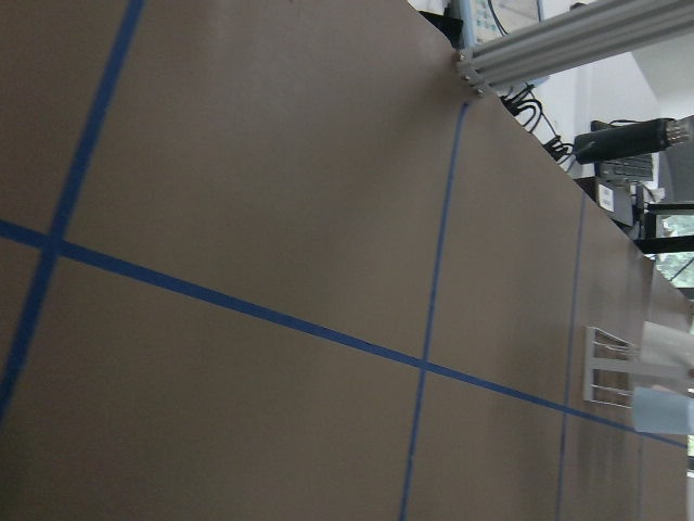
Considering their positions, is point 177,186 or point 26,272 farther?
point 177,186

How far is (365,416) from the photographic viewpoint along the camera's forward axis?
47.6cm

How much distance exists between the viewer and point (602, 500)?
748 mm

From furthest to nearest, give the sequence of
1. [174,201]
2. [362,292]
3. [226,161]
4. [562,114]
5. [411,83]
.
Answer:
[562,114], [411,83], [362,292], [226,161], [174,201]

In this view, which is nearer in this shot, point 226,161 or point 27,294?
point 27,294

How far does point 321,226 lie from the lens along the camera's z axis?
46.5cm

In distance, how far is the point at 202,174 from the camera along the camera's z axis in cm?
39.4

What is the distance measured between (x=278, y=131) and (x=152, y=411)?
24.9 cm

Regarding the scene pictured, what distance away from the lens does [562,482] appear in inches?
26.86

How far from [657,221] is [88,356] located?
1.14 metres

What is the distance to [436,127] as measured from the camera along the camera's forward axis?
0.59 metres

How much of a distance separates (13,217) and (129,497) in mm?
197

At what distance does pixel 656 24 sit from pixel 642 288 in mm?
592

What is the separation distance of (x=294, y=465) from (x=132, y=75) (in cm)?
33.0

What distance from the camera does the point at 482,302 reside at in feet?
2.00

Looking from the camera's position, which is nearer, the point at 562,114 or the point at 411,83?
the point at 411,83

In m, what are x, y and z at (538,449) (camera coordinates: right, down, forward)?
(0.248, 0.242, 0.655)

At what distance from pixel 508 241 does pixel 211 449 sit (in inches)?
17.79

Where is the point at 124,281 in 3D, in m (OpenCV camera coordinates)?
(-0.155, 0.013, 0.349)

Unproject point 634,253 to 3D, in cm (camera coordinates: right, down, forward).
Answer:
(53.0, -1.8, 92.9)

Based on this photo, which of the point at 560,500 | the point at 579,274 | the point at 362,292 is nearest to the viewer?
the point at 362,292

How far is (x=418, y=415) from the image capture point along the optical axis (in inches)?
20.51

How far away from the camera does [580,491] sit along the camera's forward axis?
2.332ft
